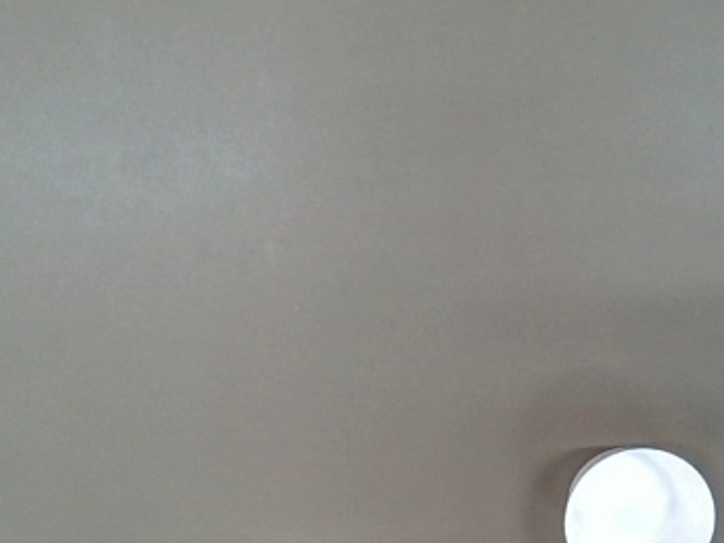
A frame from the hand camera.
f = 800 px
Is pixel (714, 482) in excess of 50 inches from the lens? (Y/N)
N
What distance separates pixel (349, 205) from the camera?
25.4 inches.
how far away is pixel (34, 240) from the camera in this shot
The depth is 26.0 inches.
